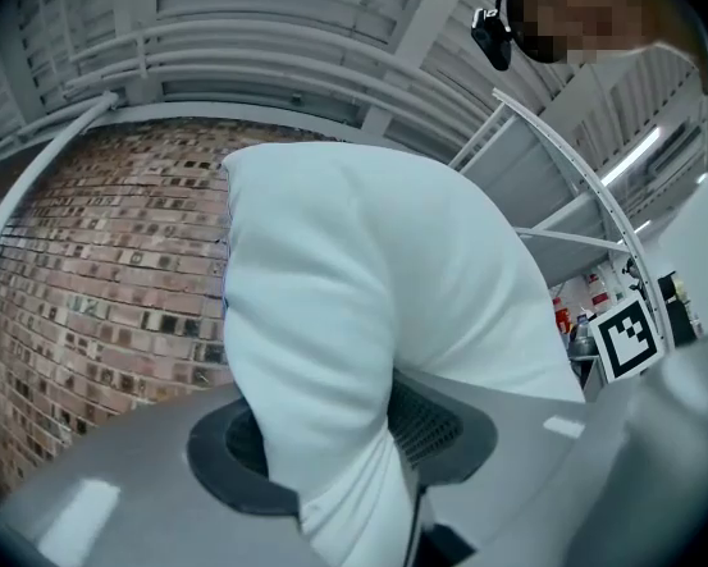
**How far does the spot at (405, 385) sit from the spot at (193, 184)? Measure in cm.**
92.1cm

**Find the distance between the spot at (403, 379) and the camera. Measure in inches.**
3.6in

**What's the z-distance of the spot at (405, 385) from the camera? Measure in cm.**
8.8cm

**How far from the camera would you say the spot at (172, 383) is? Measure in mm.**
341mm

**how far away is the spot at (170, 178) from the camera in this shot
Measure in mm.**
532mm

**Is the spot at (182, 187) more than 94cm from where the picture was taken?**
No

